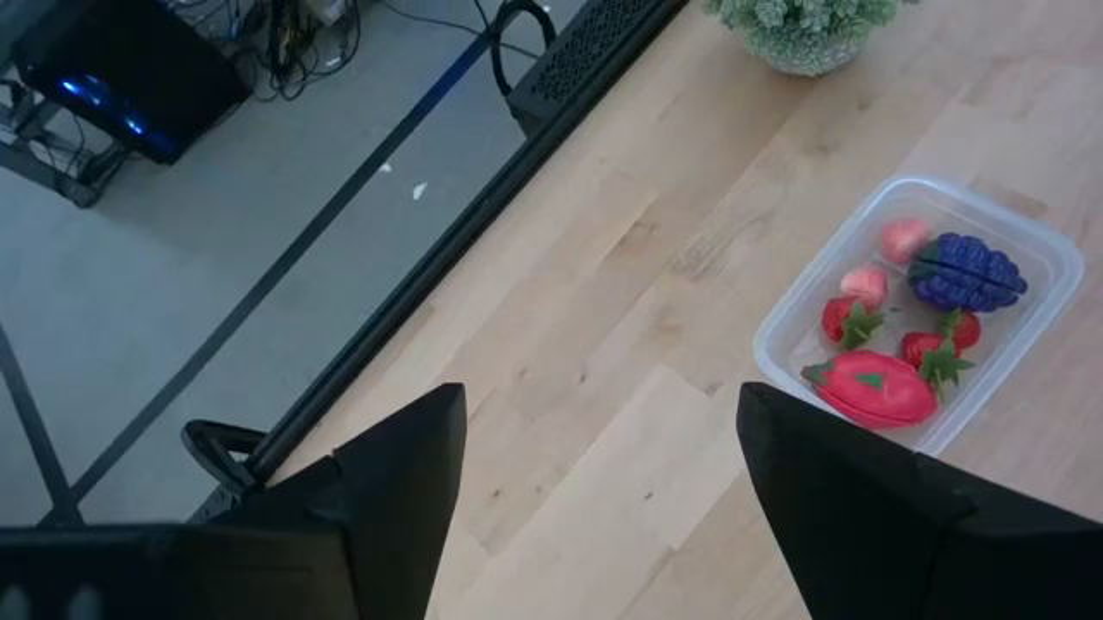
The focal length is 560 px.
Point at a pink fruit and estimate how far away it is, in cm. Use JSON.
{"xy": [905, 235], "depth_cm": 37.8}
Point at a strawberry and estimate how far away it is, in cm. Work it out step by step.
Location: (852, 317)
Edges: (828, 305), (870, 337)
Span in pixels = √((870 - 828)² + (337 - 305)²) = 53 px
Physical span ≈ 3.4 cm
Depth = focal length · physical span / span in pixels = 560 · 3.4 / 53 = 35.9 cm
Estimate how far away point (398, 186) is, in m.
1.723
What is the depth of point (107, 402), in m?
1.811
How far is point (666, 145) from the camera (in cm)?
49.1
